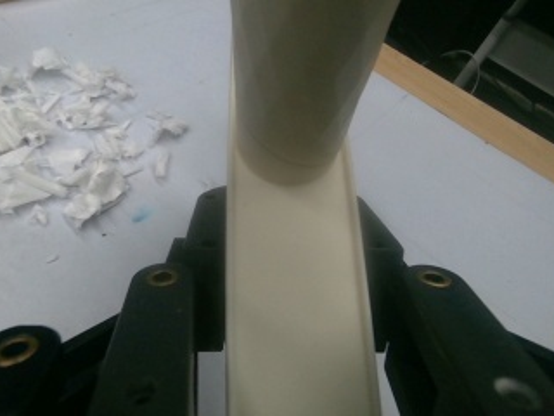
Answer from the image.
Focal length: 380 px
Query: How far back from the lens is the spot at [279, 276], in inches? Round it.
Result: 3 inches.
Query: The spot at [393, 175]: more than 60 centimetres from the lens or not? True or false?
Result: False.
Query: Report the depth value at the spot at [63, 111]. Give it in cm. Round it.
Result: 25 centimetres, roughly.
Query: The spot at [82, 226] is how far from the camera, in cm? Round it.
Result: Depth: 20 centimetres.
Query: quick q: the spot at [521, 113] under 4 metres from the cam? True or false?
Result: True.
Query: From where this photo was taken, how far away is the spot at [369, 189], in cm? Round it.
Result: Depth: 27 centimetres.
